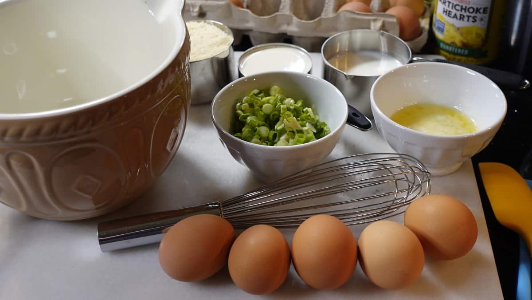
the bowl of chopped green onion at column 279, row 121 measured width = 11 cm.
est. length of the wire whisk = 27 cm.
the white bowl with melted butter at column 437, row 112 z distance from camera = 57 cm.
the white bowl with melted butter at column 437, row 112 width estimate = 11 cm.
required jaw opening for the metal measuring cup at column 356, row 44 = 7 cm.
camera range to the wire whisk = 51 cm.
